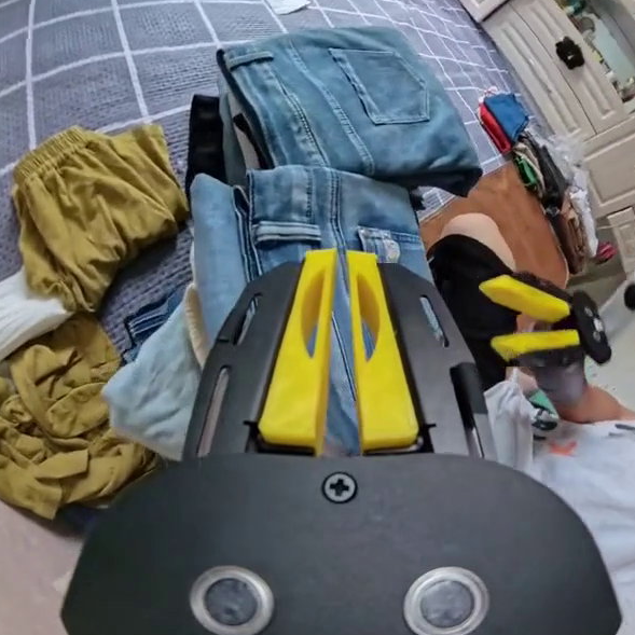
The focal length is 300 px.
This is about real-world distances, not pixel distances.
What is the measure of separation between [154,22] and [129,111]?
0.288 metres

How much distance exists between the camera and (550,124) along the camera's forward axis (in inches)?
58.26

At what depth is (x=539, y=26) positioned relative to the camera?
1050 millimetres

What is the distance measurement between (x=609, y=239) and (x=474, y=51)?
1.738 meters

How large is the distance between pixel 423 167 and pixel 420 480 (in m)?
0.396

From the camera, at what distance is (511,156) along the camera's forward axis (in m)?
1.174

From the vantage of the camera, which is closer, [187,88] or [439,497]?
[439,497]

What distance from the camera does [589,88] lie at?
1105mm

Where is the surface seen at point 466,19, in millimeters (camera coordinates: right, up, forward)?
(1060, 2089, 1293)

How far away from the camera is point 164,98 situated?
44.4 centimetres

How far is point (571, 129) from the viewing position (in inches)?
54.53

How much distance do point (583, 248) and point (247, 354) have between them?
1918 mm

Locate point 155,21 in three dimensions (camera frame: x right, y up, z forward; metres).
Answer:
(-0.403, 0.644, 0.416)

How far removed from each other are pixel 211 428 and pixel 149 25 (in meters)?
0.828

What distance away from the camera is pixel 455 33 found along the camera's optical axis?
3.852ft

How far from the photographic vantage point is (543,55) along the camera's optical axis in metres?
1.181

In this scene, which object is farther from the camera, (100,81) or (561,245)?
(561,245)

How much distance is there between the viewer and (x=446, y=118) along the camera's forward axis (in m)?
0.376

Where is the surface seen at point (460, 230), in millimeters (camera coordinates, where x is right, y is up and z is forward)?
(308, 179, 585)

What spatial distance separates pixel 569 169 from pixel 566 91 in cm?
62.5

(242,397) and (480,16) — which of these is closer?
(242,397)

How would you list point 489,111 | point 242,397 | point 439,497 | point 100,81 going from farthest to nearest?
point 489,111 → point 100,81 → point 242,397 → point 439,497

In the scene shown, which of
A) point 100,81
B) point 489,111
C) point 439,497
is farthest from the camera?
point 489,111
